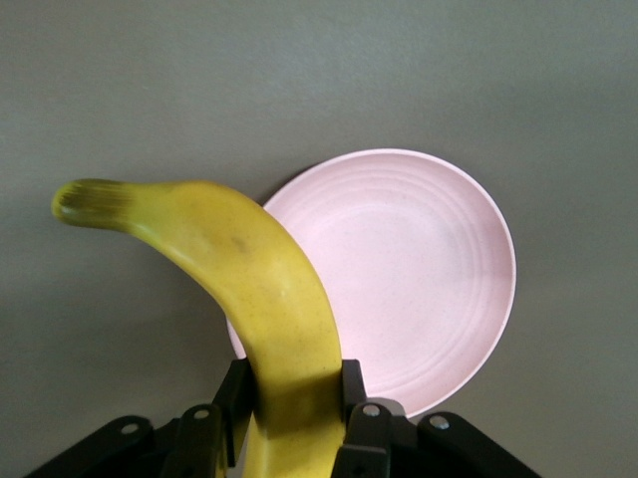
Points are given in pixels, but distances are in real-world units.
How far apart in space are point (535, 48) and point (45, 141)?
1.000ft

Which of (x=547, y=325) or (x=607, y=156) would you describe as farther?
(x=547, y=325)

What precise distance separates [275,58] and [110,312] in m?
0.189

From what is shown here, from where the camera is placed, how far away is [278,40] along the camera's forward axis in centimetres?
22.2

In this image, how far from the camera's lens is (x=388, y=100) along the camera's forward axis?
24.1 centimetres

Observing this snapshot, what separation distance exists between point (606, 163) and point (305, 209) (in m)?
0.223

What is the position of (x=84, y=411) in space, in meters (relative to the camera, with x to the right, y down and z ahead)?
(-0.162, 0.117, 0.261)

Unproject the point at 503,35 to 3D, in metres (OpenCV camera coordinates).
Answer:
(0.116, -0.130, 0.242)

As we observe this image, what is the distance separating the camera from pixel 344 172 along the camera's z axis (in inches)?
9.20

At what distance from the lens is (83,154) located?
0.726 ft

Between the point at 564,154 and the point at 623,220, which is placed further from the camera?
the point at 623,220

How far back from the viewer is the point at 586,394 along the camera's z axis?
0.329 m

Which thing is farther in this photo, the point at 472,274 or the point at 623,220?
the point at 623,220

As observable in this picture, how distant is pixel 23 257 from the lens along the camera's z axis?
23.0 cm

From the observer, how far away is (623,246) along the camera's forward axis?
0.297 m

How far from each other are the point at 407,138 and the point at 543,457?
30.9 cm

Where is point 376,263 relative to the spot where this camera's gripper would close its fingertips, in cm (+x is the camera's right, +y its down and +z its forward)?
(4.8, -4.4, 9.5)

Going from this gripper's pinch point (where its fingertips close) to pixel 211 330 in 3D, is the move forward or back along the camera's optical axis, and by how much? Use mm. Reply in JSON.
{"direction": "forward", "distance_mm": 97}

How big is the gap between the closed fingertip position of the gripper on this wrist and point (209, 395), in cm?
13.9

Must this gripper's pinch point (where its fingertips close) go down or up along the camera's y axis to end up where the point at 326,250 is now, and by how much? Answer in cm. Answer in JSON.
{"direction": "up", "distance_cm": 5.3}

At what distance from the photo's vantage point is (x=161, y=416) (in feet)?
0.889

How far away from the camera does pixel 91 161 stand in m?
0.223

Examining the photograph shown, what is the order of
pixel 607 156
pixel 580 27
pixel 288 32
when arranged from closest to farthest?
pixel 288 32 → pixel 580 27 → pixel 607 156

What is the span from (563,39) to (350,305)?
22.4cm

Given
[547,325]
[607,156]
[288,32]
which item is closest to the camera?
[288,32]

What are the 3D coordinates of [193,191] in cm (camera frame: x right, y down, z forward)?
(-4.5, -1.7, 13.7)

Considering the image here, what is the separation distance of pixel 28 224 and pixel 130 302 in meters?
0.073
